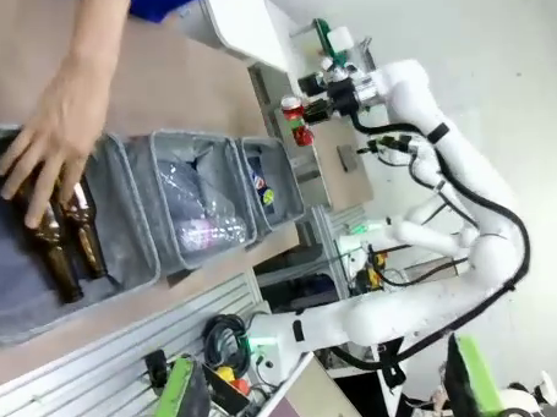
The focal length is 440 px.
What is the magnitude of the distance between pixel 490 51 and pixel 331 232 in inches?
85.84

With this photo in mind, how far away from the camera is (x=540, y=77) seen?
9.822 ft

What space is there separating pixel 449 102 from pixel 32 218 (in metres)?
3.407

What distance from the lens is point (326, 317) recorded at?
1.085m

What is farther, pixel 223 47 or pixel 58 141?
pixel 223 47

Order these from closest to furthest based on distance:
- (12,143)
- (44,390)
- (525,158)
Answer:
1. (12,143)
2. (44,390)
3. (525,158)

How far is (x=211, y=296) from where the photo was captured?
107.1 cm

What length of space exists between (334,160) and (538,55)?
82.09 inches

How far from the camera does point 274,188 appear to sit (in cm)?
122.9

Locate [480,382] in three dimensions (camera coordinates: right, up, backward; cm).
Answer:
(5.6, -4.6, -10.6)

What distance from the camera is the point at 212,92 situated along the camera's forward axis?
1091mm

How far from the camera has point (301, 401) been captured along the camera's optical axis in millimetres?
1181

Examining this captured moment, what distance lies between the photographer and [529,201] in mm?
3150

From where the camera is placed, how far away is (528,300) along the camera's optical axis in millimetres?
3227

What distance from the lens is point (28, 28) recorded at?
1.894 feet

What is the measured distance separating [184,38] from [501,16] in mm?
3068

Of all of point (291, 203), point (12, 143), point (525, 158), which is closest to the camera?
point (12, 143)

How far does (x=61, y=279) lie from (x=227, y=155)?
1.555 feet

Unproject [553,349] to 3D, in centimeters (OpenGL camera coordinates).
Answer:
(239.0, -114.7, -316.4)

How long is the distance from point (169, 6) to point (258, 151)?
46.7 cm

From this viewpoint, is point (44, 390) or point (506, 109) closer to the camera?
point (44, 390)

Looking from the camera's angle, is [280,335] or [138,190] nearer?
[138,190]

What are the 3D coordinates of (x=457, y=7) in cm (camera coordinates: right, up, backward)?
(146.6, 164.0, -316.8)
